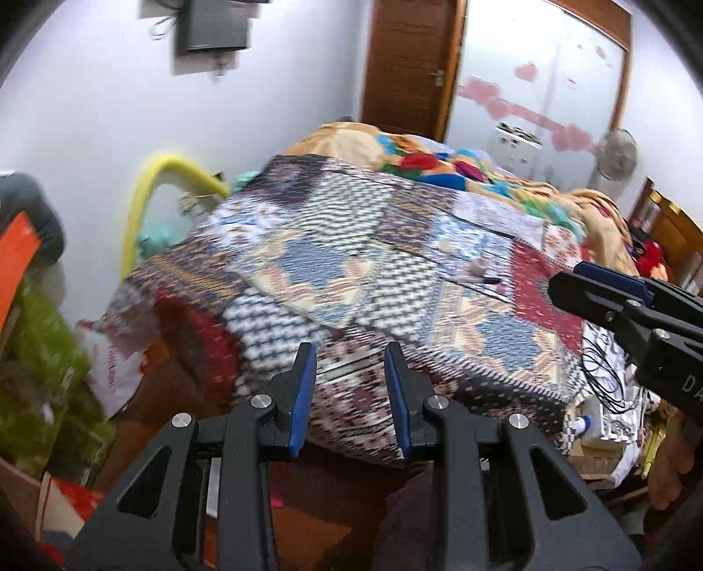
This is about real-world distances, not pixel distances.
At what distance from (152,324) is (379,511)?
2.360 ft

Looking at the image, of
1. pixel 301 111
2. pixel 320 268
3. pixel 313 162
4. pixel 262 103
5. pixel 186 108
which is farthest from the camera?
pixel 301 111

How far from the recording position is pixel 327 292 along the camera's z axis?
0.453 metres

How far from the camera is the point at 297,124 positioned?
1.756 meters

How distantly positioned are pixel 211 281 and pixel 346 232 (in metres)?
0.305

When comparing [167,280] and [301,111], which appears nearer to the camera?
[167,280]

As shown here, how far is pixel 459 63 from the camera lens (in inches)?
57.04

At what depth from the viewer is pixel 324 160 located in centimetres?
74.0

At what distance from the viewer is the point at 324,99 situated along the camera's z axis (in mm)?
1940

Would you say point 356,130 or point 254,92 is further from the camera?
point 254,92

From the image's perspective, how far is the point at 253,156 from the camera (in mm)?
1453

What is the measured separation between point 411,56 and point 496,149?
146.0 cm

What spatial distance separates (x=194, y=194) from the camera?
3.664 feet

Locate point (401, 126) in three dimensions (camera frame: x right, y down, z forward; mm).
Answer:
(531, -1680, 2510)

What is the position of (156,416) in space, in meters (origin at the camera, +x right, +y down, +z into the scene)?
(-0.643, 0.437, 0.631)

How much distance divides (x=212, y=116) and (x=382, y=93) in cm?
205.2

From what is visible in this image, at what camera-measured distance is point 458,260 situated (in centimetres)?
53.9

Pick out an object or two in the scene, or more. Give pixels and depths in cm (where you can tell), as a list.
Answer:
- small pale crumpled scrap [478,267]: 50.2 cm
- bed [334,264]: 50.5 cm
- white plastic bag [117,374]
